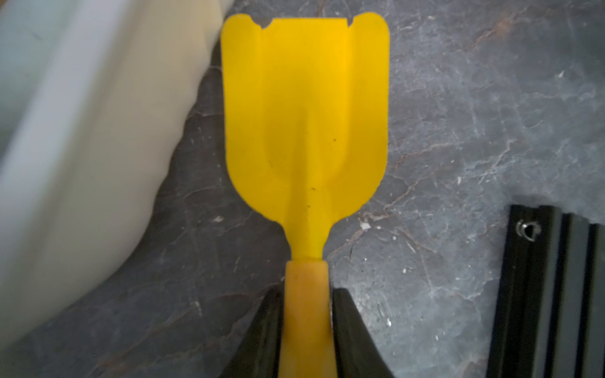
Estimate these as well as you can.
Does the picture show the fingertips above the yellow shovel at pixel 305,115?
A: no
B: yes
A
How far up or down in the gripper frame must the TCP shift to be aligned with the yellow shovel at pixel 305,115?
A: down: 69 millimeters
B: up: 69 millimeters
B
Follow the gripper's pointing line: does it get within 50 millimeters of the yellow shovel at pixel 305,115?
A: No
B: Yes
A
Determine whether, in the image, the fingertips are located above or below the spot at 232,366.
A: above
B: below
A
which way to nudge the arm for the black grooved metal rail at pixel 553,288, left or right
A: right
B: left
A
